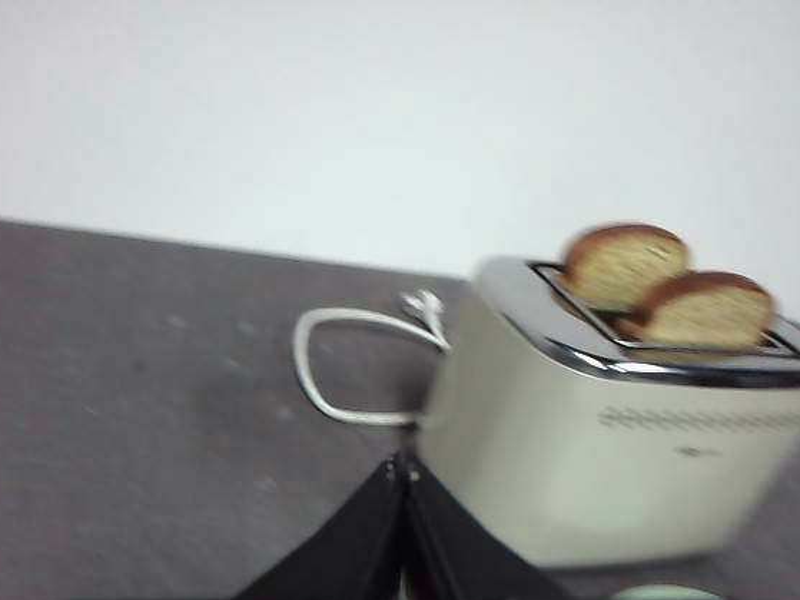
- How far should the end effector advance along its axis to be level with the bread at column 614, row 264 (cm)? Round it.
= 32
- The toaster closer than 50 cm to the fingertips?
= yes
- How much left-right adjustment before the fingers are lined up with the bread at column 614, row 264 (cm)? Round it. Use signs: + is right.
= 15
